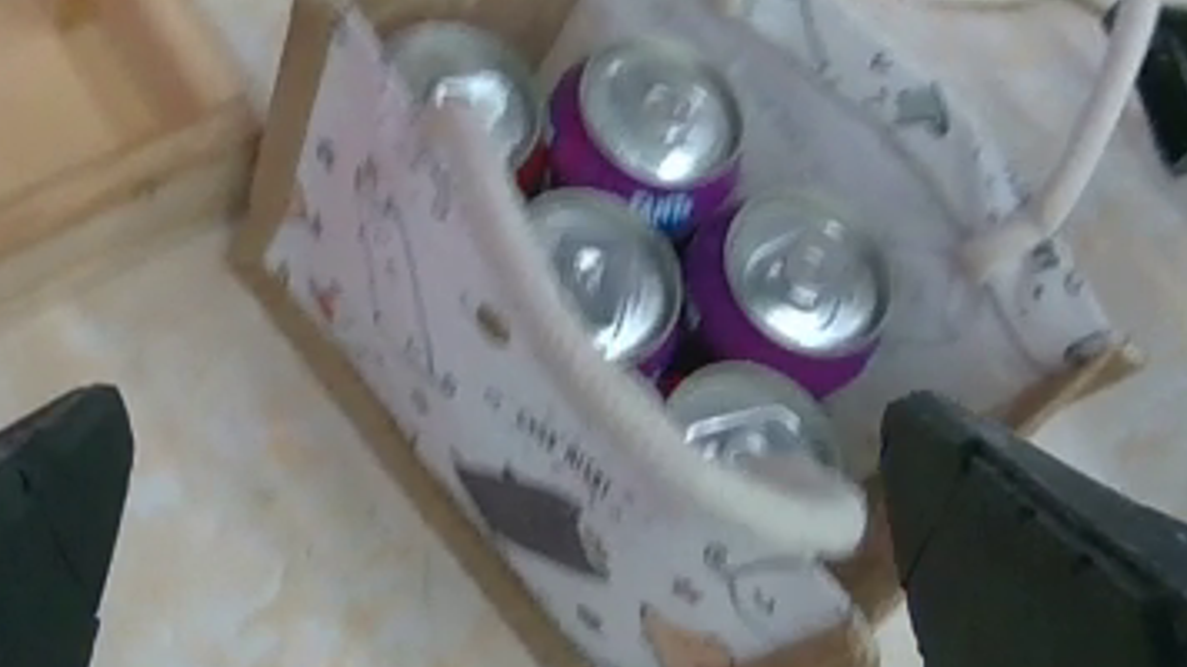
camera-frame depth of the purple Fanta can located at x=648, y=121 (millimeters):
396
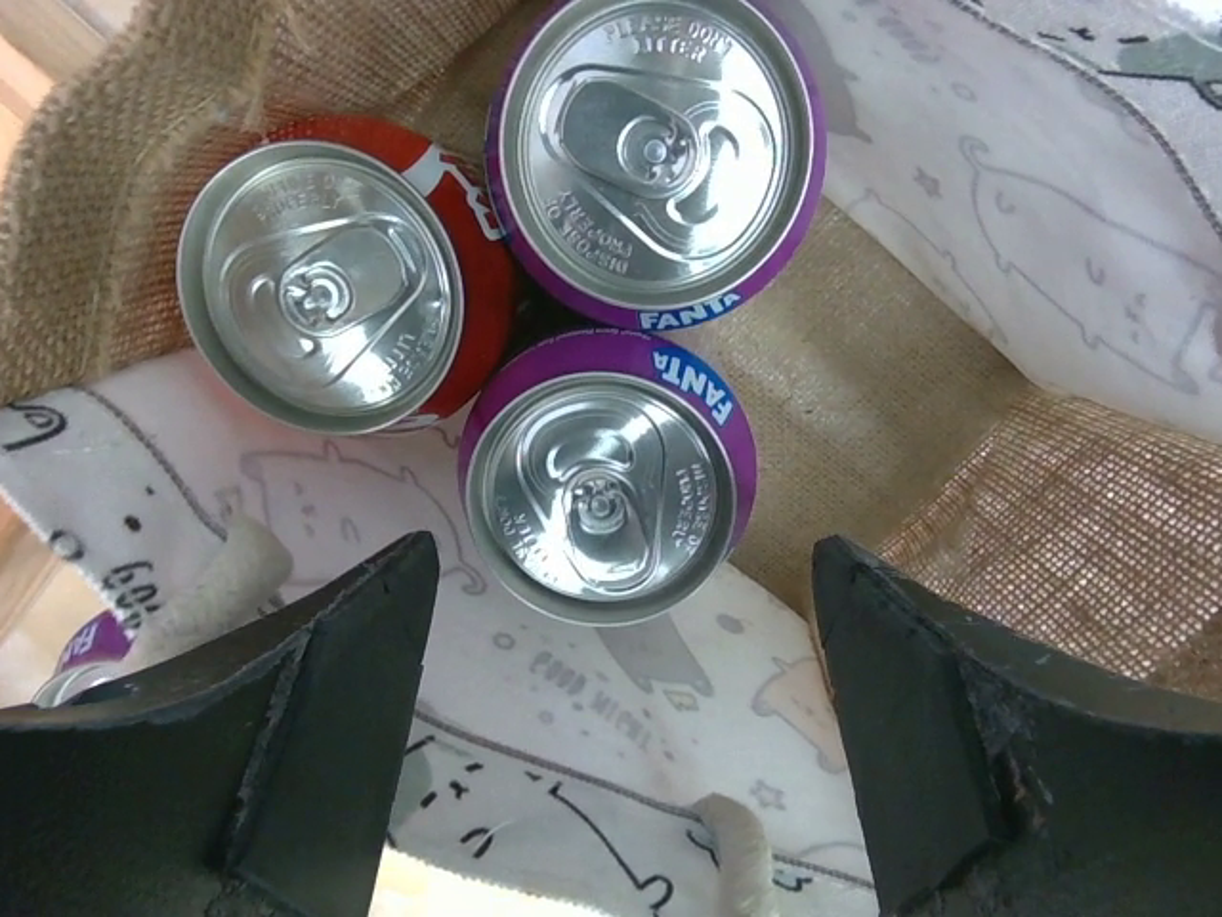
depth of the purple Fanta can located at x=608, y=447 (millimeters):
145
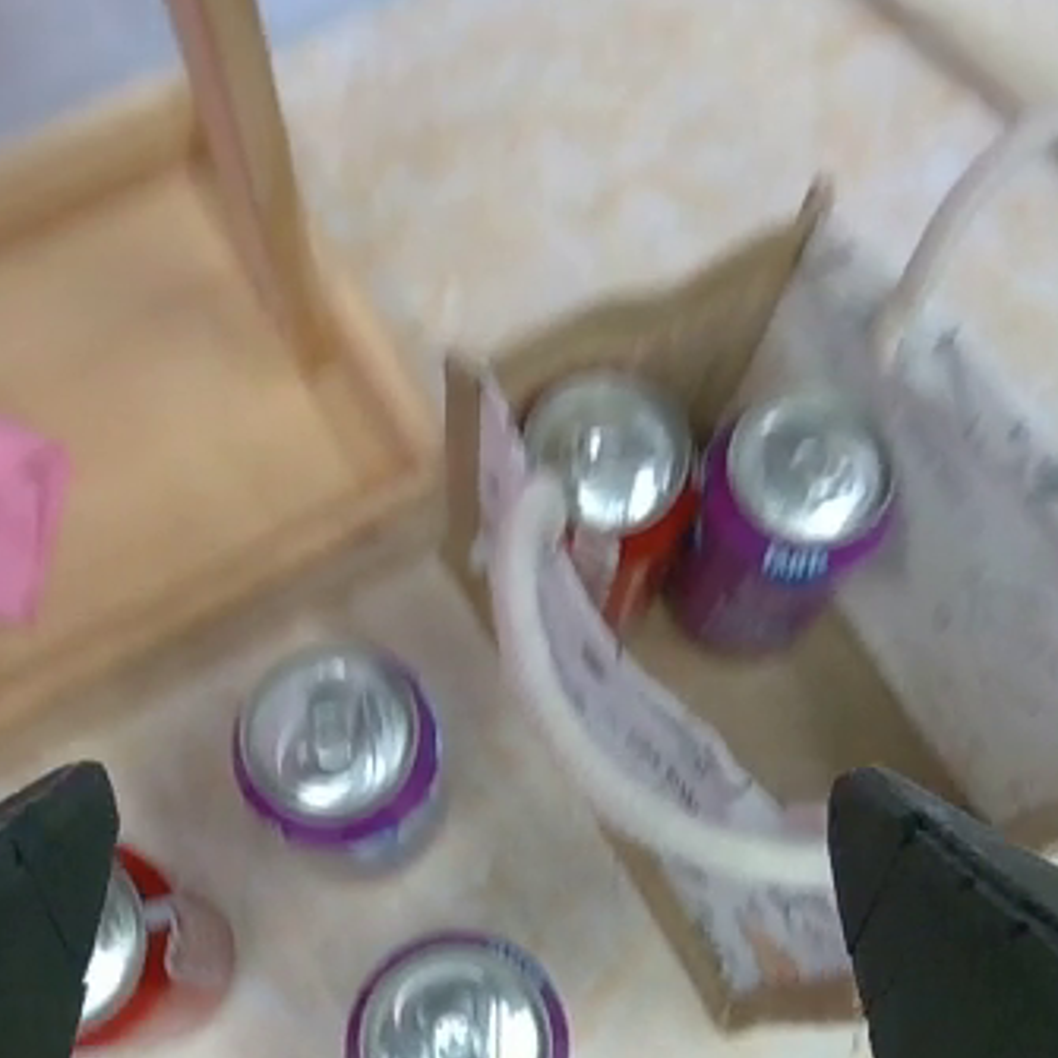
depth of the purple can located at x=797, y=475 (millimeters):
396
